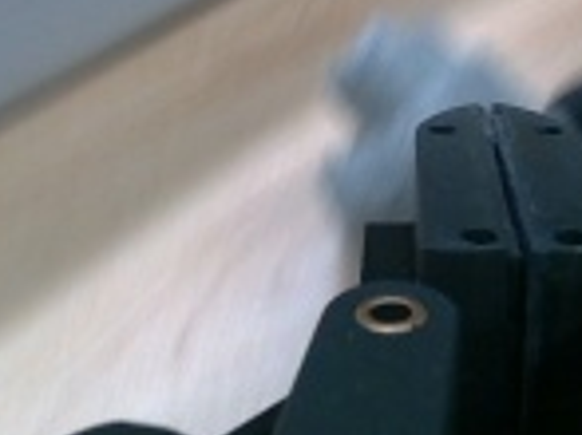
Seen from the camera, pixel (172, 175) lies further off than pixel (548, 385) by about 10.8 centimetres.
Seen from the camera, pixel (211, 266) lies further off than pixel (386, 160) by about 5.4 centimetres.
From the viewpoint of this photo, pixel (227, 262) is 16.8 centimetres away.
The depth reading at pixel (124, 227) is 17.5 centimetres.
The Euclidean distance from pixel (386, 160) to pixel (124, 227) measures 7.6 centimetres.
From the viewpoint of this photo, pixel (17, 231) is 17.6 centimetres away.
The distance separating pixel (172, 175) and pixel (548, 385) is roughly 12.0 centimetres.
